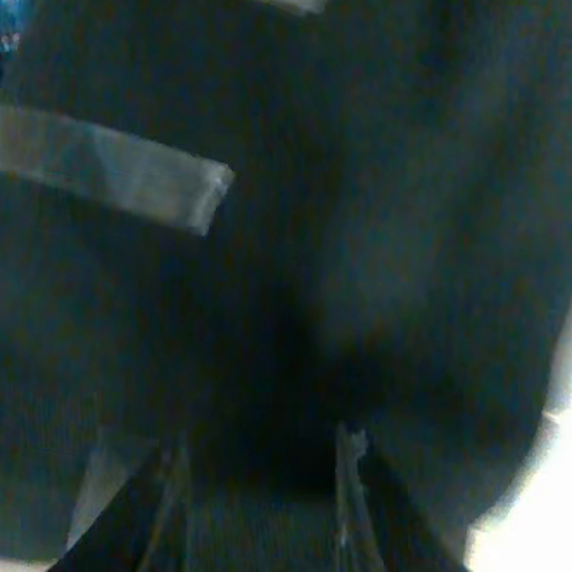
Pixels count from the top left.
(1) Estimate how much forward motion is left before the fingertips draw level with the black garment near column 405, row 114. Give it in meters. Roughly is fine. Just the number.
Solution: 0.04
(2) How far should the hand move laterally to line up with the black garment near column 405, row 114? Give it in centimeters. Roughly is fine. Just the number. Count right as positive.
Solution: 3
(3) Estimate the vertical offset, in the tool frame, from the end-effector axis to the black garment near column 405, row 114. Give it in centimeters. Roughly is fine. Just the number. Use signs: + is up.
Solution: 5
